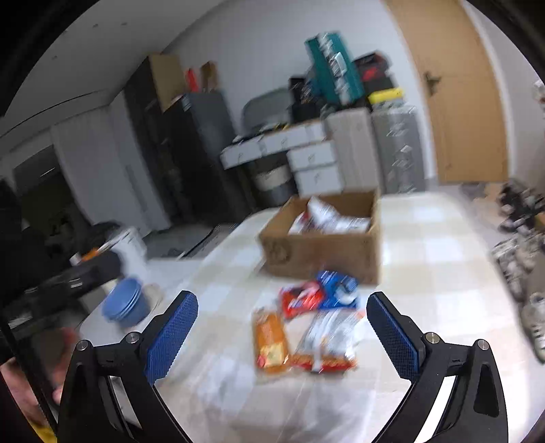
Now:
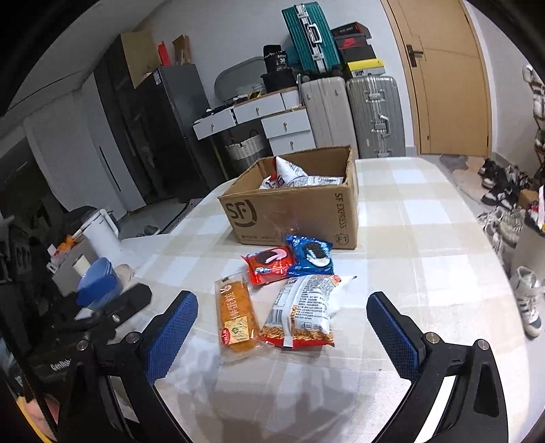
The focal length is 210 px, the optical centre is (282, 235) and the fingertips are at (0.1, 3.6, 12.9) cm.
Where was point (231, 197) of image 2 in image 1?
[269, 235]
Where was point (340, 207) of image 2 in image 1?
[366, 250]
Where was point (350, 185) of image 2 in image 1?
[375, 230]
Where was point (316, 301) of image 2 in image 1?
[343, 333]
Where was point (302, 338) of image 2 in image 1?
[329, 364]
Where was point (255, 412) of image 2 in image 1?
[282, 425]
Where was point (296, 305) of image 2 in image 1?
[325, 336]
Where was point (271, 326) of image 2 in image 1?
[303, 353]
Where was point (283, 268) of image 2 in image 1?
[314, 303]
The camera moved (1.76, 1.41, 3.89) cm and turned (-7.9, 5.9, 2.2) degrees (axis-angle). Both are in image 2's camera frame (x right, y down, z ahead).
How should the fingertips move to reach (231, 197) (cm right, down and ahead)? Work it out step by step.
In image 1: (269, 235)
Lens distortion: too large to triangulate
Depth by eye ≈ 32.1 cm
Right of the camera ≈ -8.0 cm
Down from the camera ≈ -6.1 cm
From the fingertips = (right, down, depth) - fingertips = (-8.0, -6.1, 32.1) - (0.1, 3.6, 12.9) = (-8.1, -9.7, 19.2) cm
Would closing now pinch that exact spot? no
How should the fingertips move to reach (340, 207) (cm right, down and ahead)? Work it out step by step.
In image 1: (366, 250)
Lens distortion: too large to triangulate
Depth by eye ≈ 26.6 cm
Right of the camera ≈ 7.6 cm
Down from the camera ≈ -3.8 cm
From the fingertips = (right, down, depth) - fingertips = (7.6, -3.8, 26.6) - (0.1, 3.6, 12.9) = (7.5, -7.4, 13.7) cm
Would closing now pinch that exact spot? no
